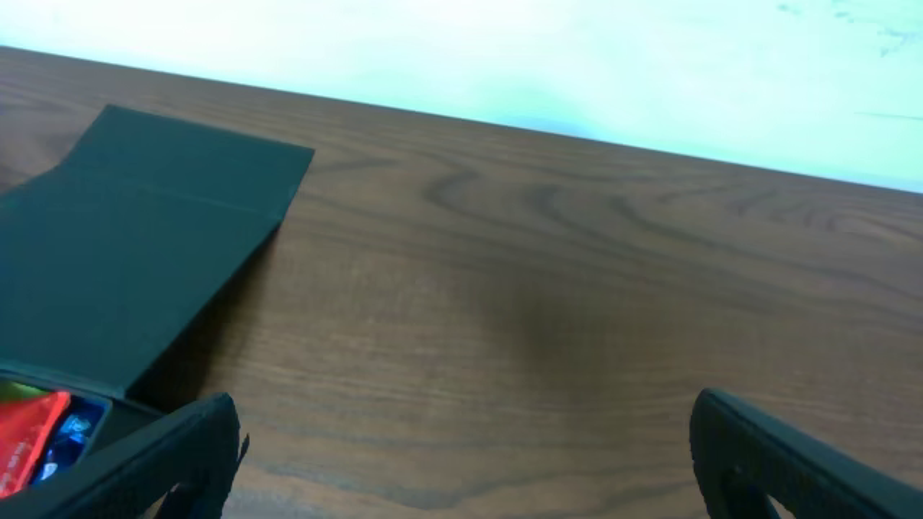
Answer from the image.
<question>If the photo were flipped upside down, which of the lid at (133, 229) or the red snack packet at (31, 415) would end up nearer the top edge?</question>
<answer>The red snack packet.</answer>
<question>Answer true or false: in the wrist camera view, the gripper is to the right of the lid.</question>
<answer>True.</answer>
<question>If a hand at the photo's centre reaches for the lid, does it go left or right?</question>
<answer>Left.</answer>
